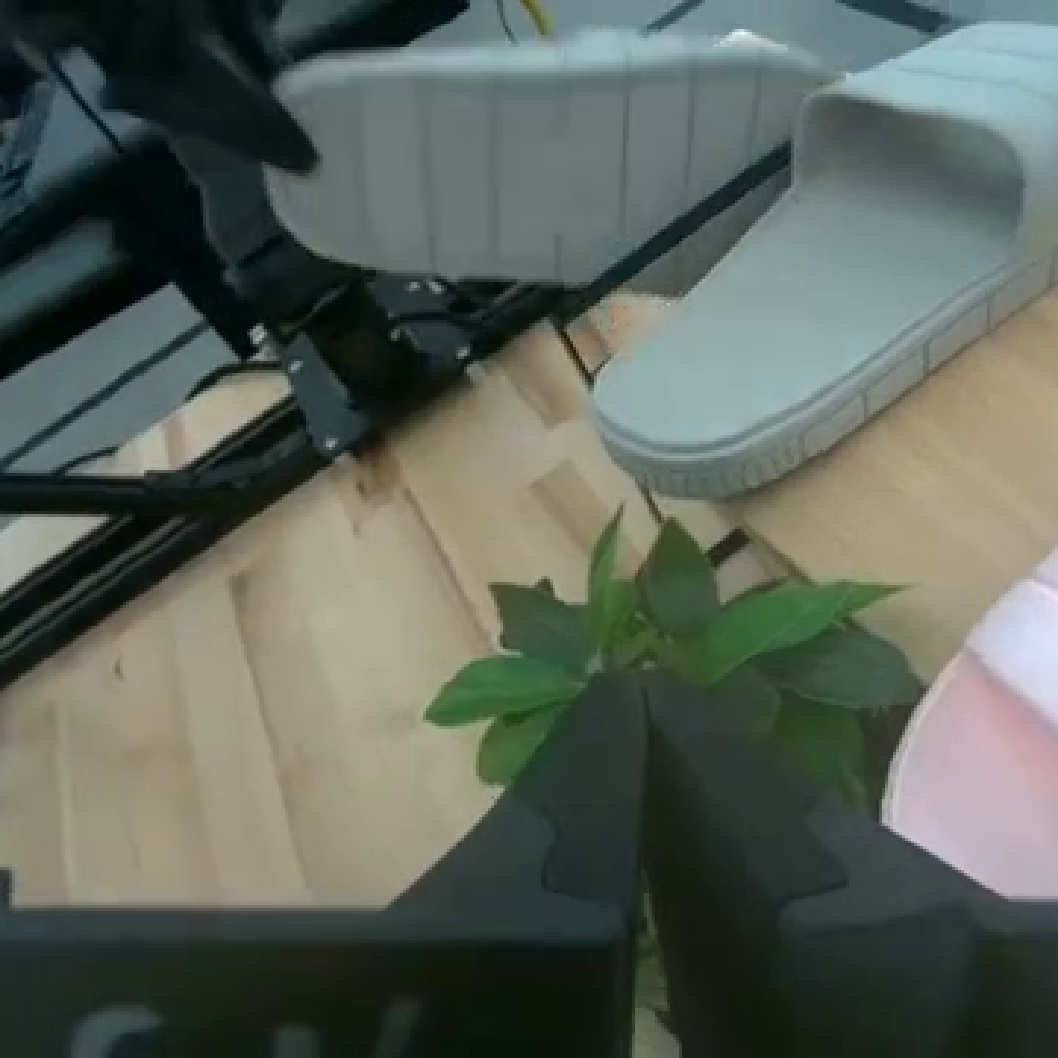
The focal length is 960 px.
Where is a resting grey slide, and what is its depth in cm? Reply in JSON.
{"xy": [745, 392], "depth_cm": 30.4}
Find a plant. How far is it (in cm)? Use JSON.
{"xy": [771, 648], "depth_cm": 23.6}
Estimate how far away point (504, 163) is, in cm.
37.7
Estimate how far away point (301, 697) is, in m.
0.544
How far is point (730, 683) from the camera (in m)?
0.232
